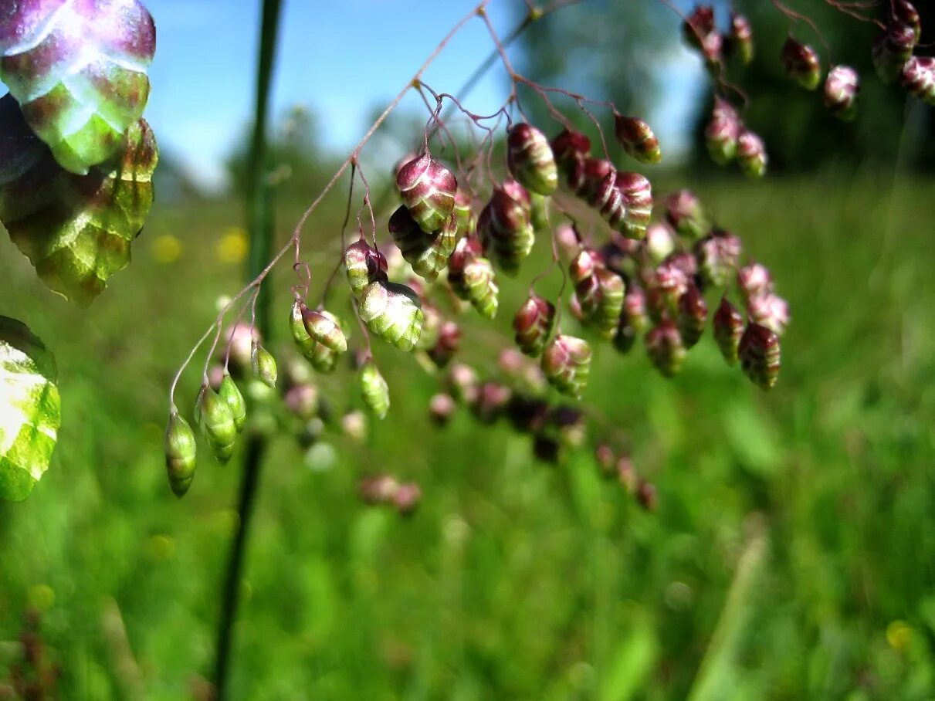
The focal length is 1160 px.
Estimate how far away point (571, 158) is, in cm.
7.8
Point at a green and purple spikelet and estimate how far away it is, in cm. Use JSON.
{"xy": [428, 191], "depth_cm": 6.2}
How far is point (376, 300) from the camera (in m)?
0.063
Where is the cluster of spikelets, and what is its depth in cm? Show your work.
Location: (492, 248)
Endpoints: (171, 417), (736, 239)
Size in the image = sqrt((736 - 171)**2 + (417 - 239)**2) = 592 px
Actual size ~ 3.8 cm
Distance = focal length * actual size / size in the image = 1160 * 3.8 / 592 = 7.4 cm
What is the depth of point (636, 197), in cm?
7.1
